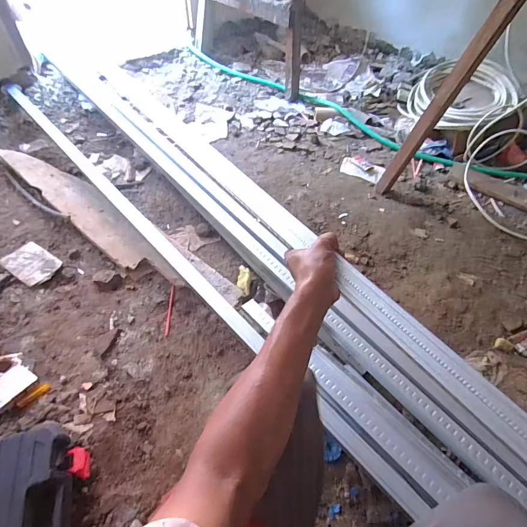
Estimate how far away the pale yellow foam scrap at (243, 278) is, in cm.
96.7
